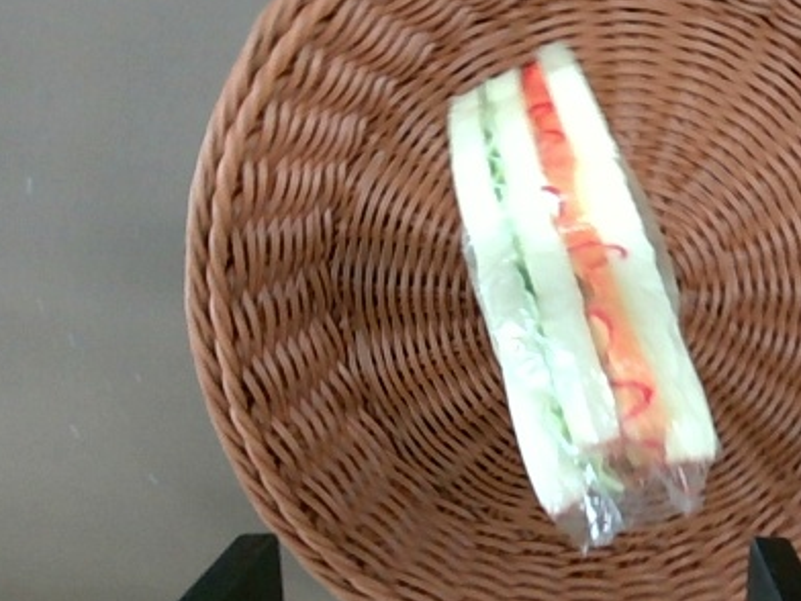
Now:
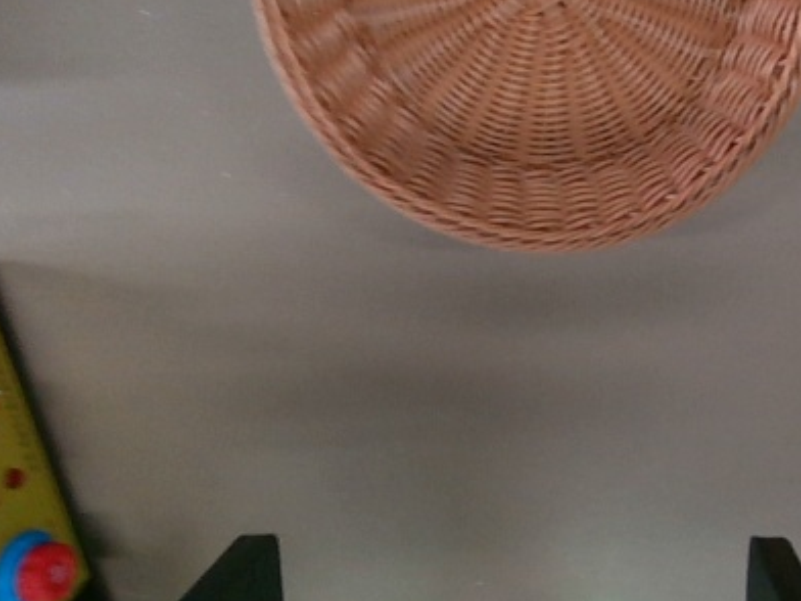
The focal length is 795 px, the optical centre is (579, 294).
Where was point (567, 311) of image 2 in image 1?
out of view
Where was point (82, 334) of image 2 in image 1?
out of view
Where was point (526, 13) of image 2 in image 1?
hidden
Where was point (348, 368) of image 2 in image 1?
out of view
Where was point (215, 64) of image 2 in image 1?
[113, 285]
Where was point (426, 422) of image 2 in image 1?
out of view
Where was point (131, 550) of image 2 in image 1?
out of view
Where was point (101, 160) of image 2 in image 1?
out of view
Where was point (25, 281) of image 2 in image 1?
out of view
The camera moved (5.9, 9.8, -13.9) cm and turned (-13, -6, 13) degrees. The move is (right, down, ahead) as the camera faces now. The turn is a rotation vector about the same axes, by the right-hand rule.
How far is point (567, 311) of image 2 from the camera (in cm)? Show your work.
Same point in image 1: out of view, so can't triangulate
Estimated depth ≈ 52.6 cm
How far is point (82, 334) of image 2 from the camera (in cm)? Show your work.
Same point in image 1: out of view, so can't triangulate
Estimated depth ≈ 53.5 cm
